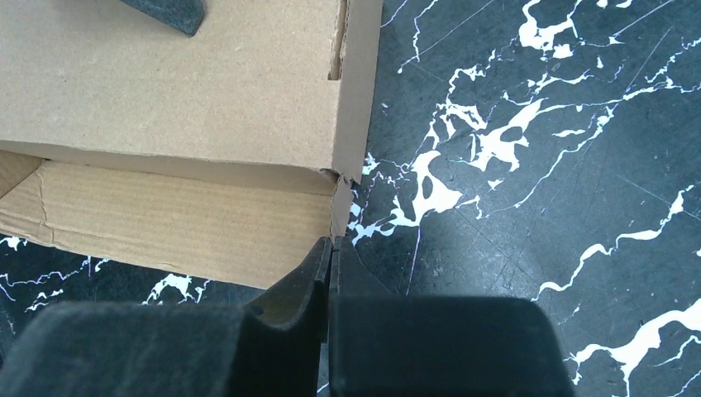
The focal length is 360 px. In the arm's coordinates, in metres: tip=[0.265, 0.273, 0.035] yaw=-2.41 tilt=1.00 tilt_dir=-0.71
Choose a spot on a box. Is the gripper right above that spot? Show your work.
Box: pixel (197, 131)
Going straight down, the gripper lands at: (341, 244)
Error right in the picture ≈ -0.043 m
Error up in the picture ≈ 0.041 m
Picture right, in the arm's axes = (cos(yaw), sin(yaw)) = (cos(-2.41), sin(-2.41)) = (-0.744, -0.668)
Picture up, in the arm's axes = (-sin(yaw), cos(yaw)) = (0.668, -0.744)
Move = error right × picture right + error up × picture up = -0.043 × (-0.744, -0.668) + 0.041 × (0.668, -0.744) = (0.059, -0.002) m
New position = tip + move = (0.265, 0.273) + (0.059, -0.002) = (0.324, 0.271) m
Distance to move = √(0.059² + (-0.002)²) = 0.059 m
Lined up (within 0.02 m)? 0.059 ≥ 0.02, so no
